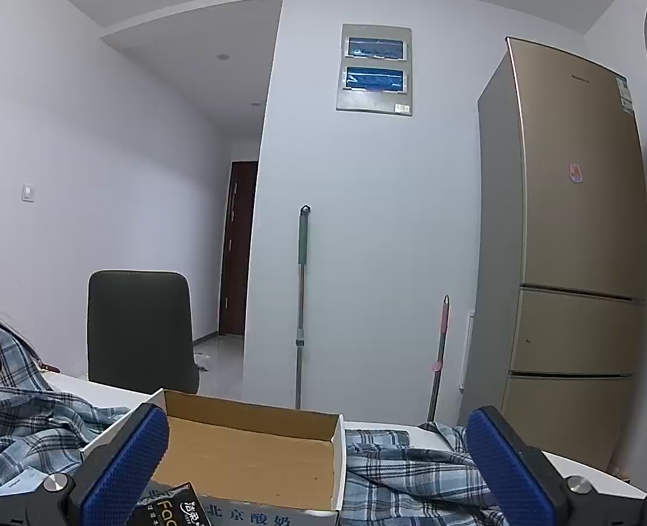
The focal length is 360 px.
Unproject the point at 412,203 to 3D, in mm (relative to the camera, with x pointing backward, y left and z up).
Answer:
(-1418, -366, 249)

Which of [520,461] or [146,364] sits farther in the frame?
[146,364]

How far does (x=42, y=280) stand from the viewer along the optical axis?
5.145ft

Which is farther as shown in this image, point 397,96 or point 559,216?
point 397,96

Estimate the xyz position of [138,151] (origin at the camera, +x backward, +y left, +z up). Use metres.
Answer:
(-2.415, 1.428, 0.910)

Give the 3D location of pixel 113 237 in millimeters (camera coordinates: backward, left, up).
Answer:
(-2247, 1512, 222)

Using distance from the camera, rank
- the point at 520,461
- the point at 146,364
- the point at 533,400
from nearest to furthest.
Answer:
the point at 520,461
the point at 533,400
the point at 146,364

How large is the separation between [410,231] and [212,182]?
120.41 inches

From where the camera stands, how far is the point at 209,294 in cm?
404.0

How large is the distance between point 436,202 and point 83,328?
87.37 inches

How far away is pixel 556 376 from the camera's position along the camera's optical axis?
2.795ft

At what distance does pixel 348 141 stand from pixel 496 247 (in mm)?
748

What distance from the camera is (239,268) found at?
4250 millimetres

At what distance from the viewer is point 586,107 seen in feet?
2.772

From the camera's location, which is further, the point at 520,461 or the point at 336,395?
the point at 336,395

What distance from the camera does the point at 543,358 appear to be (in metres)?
0.862

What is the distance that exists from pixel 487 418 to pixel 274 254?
141.7 centimetres

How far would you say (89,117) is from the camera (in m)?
1.792

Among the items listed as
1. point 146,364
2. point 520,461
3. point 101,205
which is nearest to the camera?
point 520,461

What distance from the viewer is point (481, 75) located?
4.552ft

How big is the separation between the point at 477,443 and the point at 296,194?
1440 mm

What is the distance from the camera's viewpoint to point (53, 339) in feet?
5.399

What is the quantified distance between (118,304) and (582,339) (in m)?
1.447
